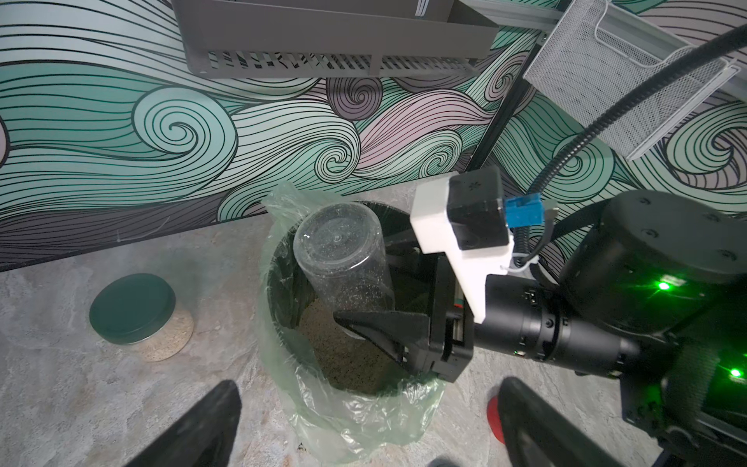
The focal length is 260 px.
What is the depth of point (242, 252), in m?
0.520
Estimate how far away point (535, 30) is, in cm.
58.3
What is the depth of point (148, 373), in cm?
38.1
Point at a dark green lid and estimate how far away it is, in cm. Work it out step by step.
Pixel: (133, 305)
Edge pixels: (114, 281), (150, 335)
Apparent span = √((150 - 114)² + (335 - 281)²) = 65 px
Real span ≈ 8.5 cm
Depth = focal length · real span / apparent span = 260 · 8.5 / 65 = 34.0 cm
